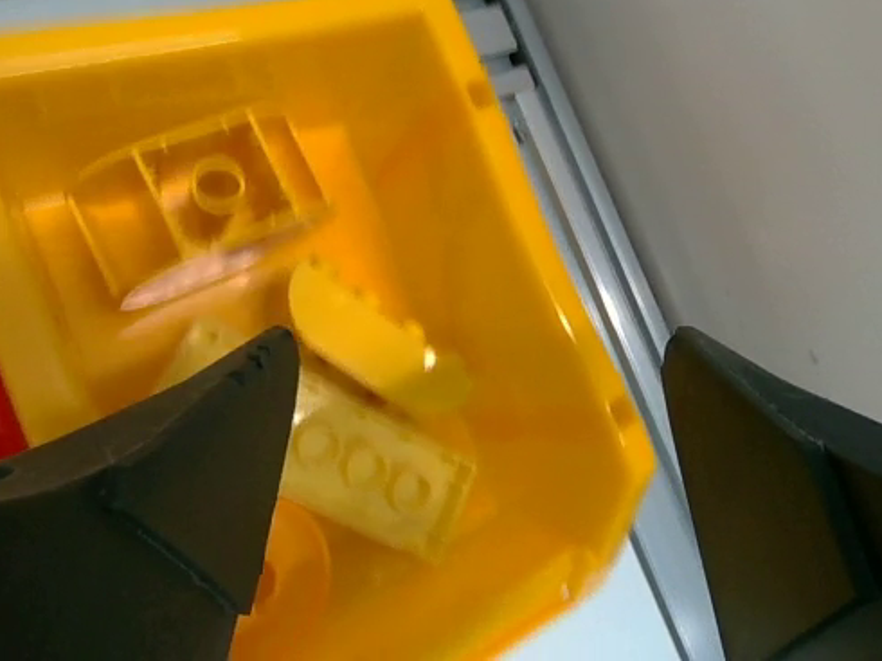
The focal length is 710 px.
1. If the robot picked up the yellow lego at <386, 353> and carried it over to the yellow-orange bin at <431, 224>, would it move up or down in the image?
up
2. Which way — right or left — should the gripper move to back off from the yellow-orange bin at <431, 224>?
right
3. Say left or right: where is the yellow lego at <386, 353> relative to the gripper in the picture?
left
